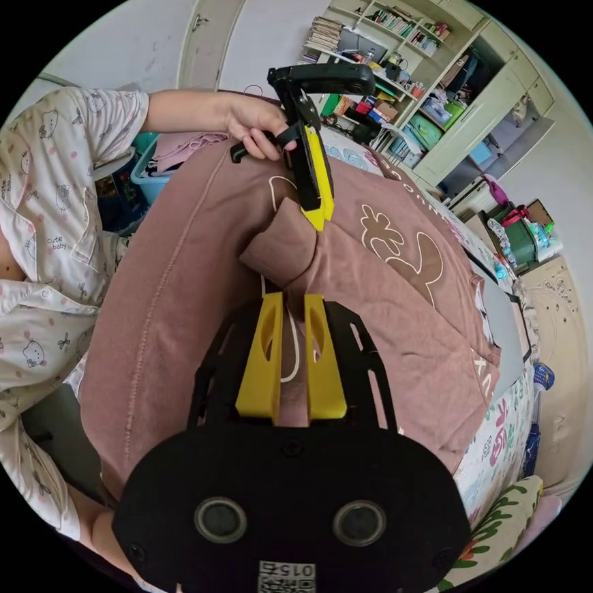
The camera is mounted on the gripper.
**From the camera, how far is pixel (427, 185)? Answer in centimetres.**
225.7

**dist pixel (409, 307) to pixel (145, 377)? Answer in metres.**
0.383

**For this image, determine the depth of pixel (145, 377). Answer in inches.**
5.5

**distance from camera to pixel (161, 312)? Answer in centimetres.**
16.8

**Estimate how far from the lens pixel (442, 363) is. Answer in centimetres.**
28.3

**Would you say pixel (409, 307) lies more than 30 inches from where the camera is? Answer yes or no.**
No

